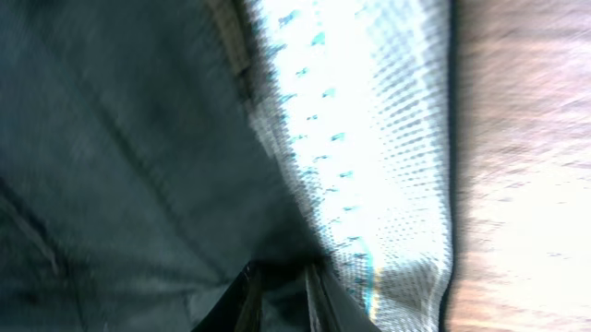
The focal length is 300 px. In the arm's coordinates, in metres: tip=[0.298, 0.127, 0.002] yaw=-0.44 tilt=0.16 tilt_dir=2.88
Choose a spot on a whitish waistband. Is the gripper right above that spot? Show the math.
Whitish waistband: pixel (370, 138)
Going straight down, the gripper lands at: (297, 251)
Error right in the image ≈ 0.020 m
Error up in the image ≈ 0.042 m
Image right, in the arm's axes = (cos(yaw), sin(yaw)) = (cos(-0.44), sin(-0.44)) = (0.905, -0.426)
Image up, in the arm's axes = (-sin(yaw), cos(yaw)) = (0.426, 0.905)
Move = error right × image right + error up × image up = 0.020 × (0.905, -0.426) + 0.042 × (0.426, 0.905) = (0.036, 0.029) m
Goal = tip + move = (0.298, 0.127) + (0.036, 0.029) = (0.334, 0.156) m
Length of the move = √(0.036² + 0.029²) = 0.046 m
Lined up (within 0.02 m)? 0.046 ≥ 0.02, so no
